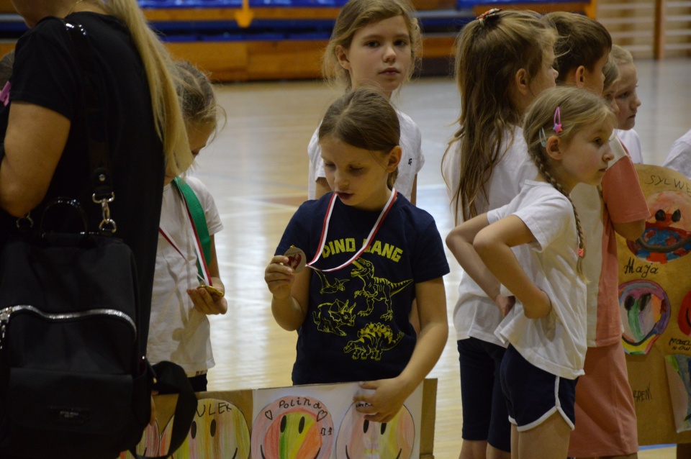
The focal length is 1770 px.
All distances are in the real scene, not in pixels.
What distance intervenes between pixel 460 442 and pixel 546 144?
214 cm

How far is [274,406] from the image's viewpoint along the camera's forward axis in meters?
3.85

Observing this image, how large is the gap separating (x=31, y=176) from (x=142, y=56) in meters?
0.41

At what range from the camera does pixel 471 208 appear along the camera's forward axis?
15.0 ft

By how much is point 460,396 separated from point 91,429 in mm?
4268

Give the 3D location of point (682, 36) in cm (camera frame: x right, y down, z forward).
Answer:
(868, -497, 4556)

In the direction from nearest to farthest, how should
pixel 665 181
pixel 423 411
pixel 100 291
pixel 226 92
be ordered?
pixel 100 291, pixel 423 411, pixel 665 181, pixel 226 92

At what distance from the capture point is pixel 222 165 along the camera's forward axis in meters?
17.9

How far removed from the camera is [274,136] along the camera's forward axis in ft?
70.0

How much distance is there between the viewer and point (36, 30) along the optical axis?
2840mm

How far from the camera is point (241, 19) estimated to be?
35437 mm

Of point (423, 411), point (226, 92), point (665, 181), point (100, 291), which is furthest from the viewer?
point (226, 92)

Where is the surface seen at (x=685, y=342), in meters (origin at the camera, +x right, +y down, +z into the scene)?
(0.98, 0.33, 5.09)

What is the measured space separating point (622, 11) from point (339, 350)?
134ft

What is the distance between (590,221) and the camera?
4520 millimetres

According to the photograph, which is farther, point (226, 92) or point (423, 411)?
point (226, 92)

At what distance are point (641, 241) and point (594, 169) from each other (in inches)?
37.9

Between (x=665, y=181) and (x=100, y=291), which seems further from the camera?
(x=665, y=181)

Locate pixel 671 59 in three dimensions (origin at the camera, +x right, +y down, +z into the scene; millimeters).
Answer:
(8272, -4314, 44875)

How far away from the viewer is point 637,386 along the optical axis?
16.6 feet

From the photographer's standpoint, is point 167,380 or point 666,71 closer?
point 167,380

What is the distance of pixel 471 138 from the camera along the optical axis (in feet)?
15.1

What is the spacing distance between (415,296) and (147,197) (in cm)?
116
